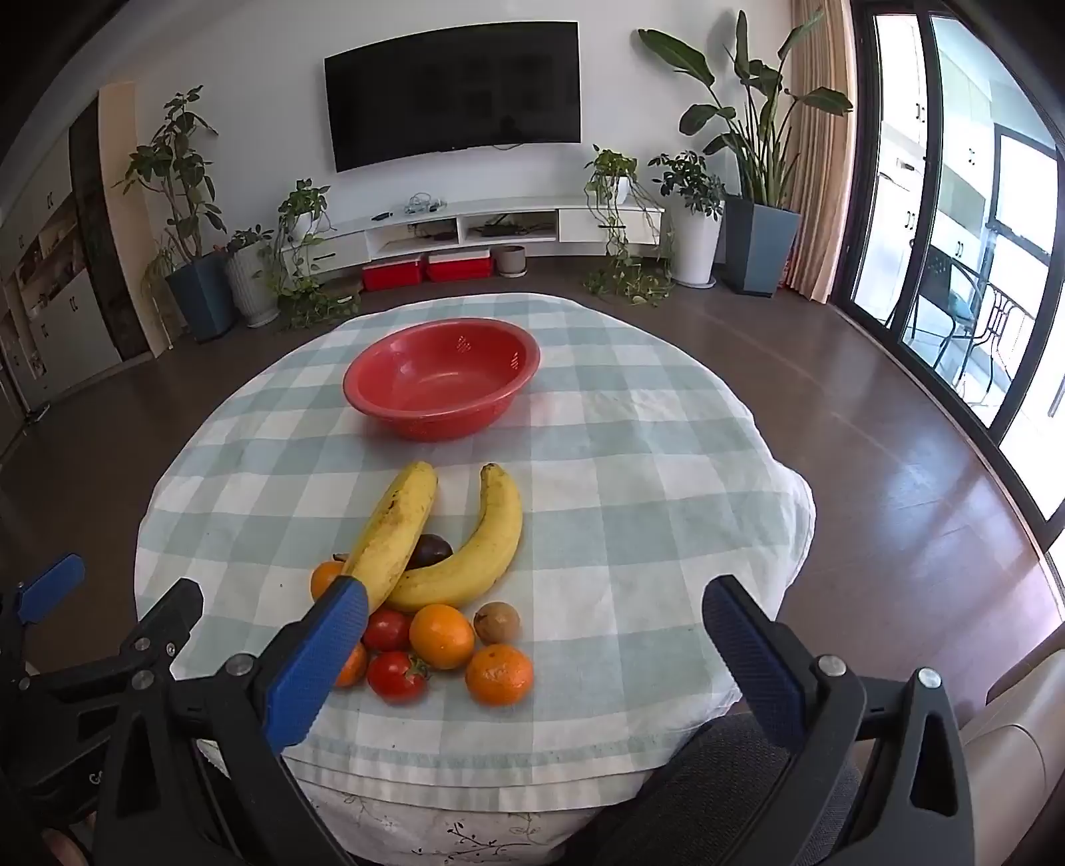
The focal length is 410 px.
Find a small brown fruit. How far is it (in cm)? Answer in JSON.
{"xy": [497, 623], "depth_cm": 22.5}
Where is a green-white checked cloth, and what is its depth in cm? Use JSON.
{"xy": [652, 485], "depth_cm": 32.7}
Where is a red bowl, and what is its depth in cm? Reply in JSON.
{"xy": [434, 380], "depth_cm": 45.3}
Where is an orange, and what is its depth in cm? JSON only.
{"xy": [500, 671], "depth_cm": 19.5}
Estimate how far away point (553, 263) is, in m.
2.196
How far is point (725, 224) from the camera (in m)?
1.824
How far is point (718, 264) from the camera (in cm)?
207.2
